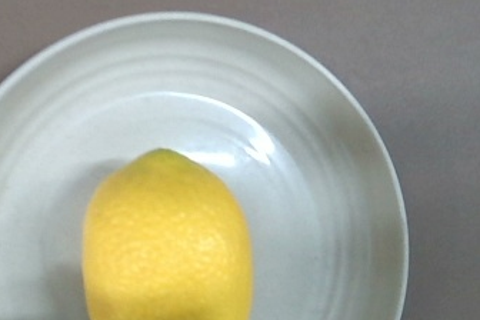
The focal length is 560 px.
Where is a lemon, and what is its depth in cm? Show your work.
Pixel: (169, 255)
Opposite edges: (83, 269), (252, 269)
Apparent size = 252 − 83 = 169 px
True size ≈ 5.8 cm
Distance = focal length × true size ÷ apparent size = 560 × 5.8 ÷ 169 = 19.2 cm
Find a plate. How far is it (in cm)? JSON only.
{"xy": [213, 87], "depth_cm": 23.9}
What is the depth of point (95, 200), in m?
0.196
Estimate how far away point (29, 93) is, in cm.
21.3
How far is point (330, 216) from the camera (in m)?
0.247
